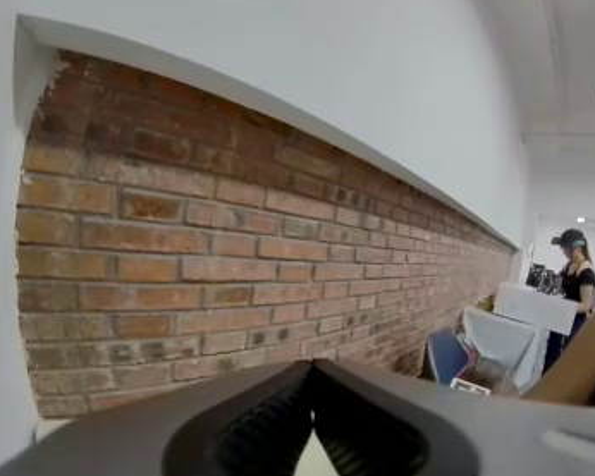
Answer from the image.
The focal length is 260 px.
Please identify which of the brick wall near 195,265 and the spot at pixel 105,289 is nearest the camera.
the spot at pixel 105,289
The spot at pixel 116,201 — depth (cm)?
40.7 centimeters
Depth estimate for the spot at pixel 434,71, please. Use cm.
74.7 centimeters
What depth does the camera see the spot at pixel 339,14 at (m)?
0.459 meters
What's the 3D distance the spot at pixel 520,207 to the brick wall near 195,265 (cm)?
344.6 centimeters
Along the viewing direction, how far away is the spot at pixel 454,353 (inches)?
45.1 inches
